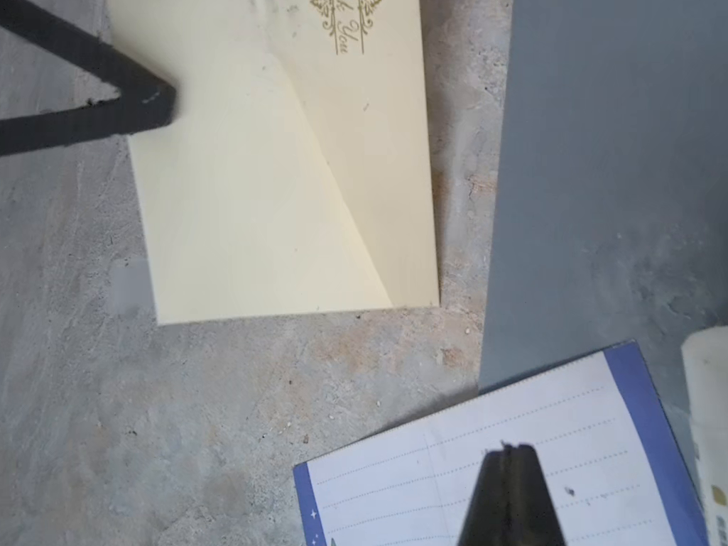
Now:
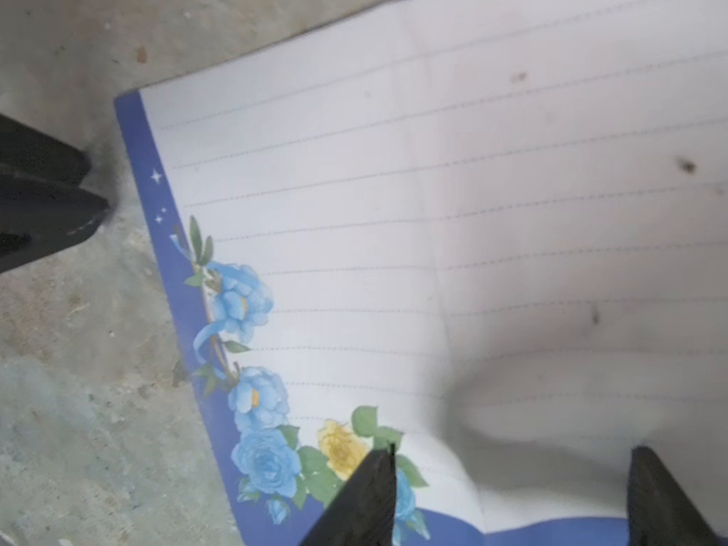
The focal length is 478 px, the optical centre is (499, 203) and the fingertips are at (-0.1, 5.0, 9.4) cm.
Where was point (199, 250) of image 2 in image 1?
out of view
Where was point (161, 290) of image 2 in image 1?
out of view
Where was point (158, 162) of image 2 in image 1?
[315, 505]
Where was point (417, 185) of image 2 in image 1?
[442, 515]
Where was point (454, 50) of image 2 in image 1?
[454, 439]
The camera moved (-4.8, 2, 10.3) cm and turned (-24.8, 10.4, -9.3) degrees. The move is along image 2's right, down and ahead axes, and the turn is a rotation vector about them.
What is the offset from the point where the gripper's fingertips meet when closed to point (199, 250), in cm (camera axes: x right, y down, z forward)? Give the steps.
Same point in image 1: out of view, so can't triangulate
Depth ≈ 12.4 cm
Right of the camera = (x - centre x) * depth / focal length = (199 - 499) * 12.4 / 478 = -7.8 cm
Down from the camera = (y - centre y) * depth / focal length = (250 - 203) * 12.4 / 478 = 1.2 cm
Offset = (right, down, depth) - fingertips = (-7.8, 1.2, 12.4) - (-0.1, 5.0, 9.4) = (-7.7, -3.8, 3.0) cm
Between the fingers? no
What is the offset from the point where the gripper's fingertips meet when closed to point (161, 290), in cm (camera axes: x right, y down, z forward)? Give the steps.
Same point in image 1: out of view, so can't triangulate
Depth ≈ 13.3 cm
Right of the camera ≈ -9.4 cm
Down from the camera ≈ 2.2 cm
Offset = (right, down, depth) - fingertips = (-9.4, 2.2, 13.3) - (-0.1, 5.0, 9.4) = (-9.3, -2.8, 3.9) cm
Between the fingers? no
